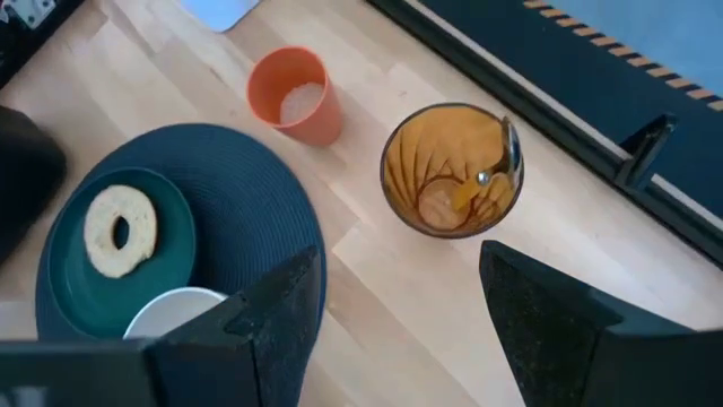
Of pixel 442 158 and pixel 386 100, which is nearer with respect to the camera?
pixel 442 158

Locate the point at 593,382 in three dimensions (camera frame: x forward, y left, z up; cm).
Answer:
(6.1, -3.8, -3.0)

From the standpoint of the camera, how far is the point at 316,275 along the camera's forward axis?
100 millimetres

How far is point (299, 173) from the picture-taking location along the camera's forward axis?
1.416 feet

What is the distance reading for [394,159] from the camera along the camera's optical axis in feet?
0.880

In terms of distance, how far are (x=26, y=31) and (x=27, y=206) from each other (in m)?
0.269

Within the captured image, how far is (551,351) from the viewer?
7.2cm

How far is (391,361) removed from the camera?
0.374m

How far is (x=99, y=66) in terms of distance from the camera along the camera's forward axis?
20.63 inches

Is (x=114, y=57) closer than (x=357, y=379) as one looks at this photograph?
No

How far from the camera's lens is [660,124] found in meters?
0.337

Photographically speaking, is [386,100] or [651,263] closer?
[651,263]

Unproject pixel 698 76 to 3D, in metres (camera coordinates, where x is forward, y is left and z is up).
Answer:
(1.084, -0.997, 0.377)

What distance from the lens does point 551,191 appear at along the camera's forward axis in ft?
1.216

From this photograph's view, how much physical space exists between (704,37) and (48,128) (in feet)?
5.359

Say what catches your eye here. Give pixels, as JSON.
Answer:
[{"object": "metal spoon", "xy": [505, 153]}]

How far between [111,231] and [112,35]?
0.969 feet

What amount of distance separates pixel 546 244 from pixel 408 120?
0.213 meters
